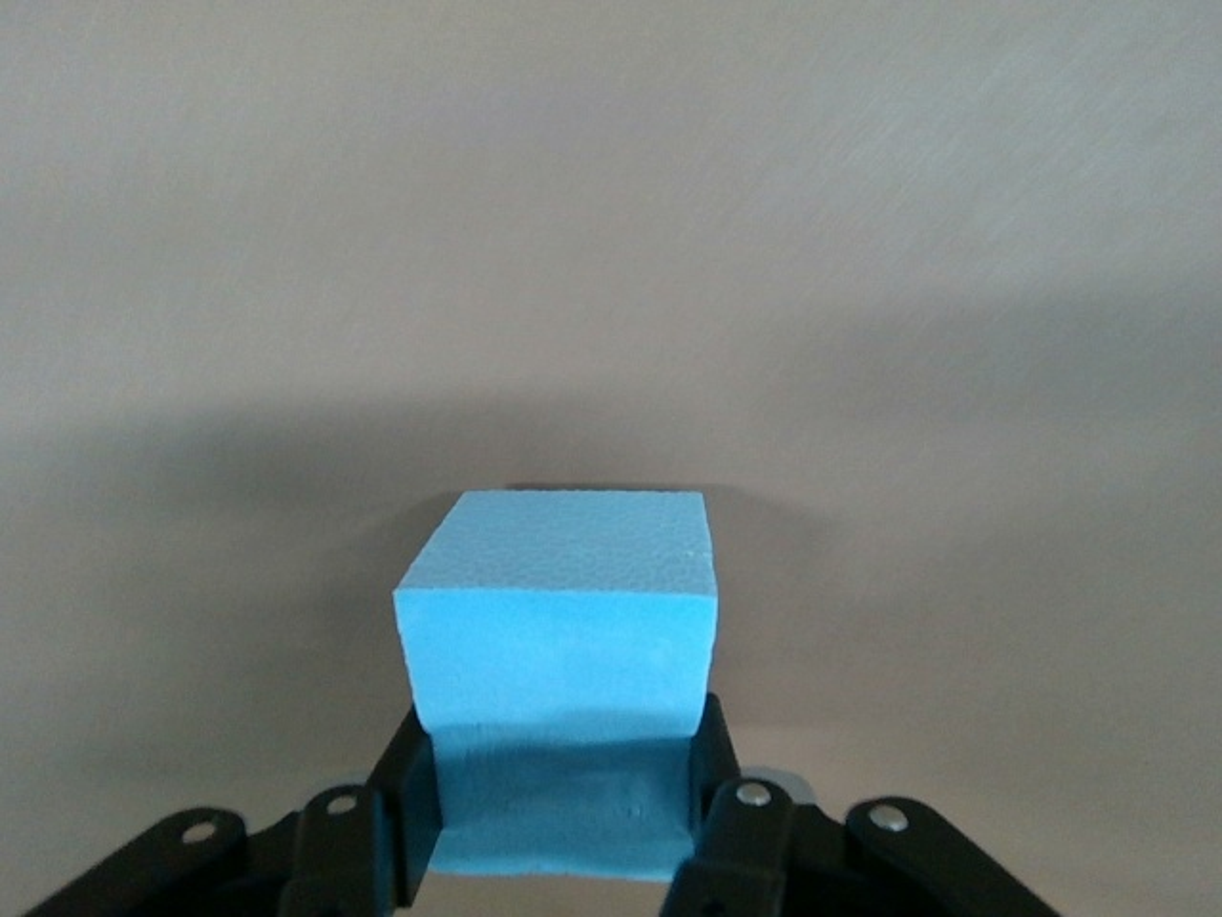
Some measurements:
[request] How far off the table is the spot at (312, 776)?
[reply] Roughly 0.0 centimetres.
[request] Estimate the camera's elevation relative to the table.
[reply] Roughly 19.5 centimetres.
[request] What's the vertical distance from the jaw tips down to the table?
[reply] Roughly 4.8 centimetres.
